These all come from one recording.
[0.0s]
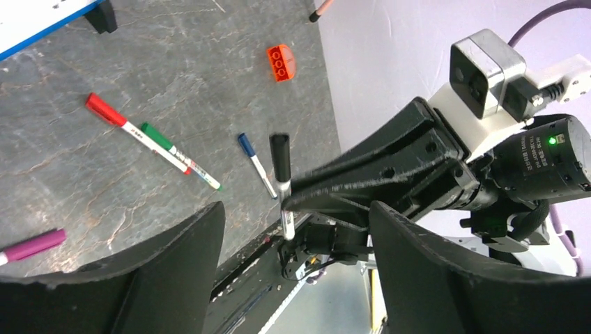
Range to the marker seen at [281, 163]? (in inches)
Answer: I'd say 7.4in.
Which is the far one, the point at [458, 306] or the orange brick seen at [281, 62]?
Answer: Looks like the orange brick seen at [281, 62].
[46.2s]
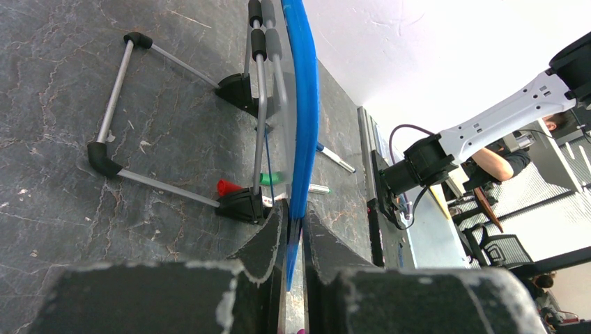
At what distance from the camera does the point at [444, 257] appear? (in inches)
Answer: 30.0in from the camera.
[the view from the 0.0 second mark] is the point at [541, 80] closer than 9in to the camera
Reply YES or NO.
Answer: YES.
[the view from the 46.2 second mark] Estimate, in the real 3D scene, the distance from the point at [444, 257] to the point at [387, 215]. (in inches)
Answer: I get 12.6in.
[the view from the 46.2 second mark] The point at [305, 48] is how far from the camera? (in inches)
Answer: 3.2in, roughly.
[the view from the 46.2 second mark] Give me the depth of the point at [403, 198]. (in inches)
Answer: Estimated at 26.4in.
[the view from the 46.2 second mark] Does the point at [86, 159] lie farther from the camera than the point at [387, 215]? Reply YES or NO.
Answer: NO.
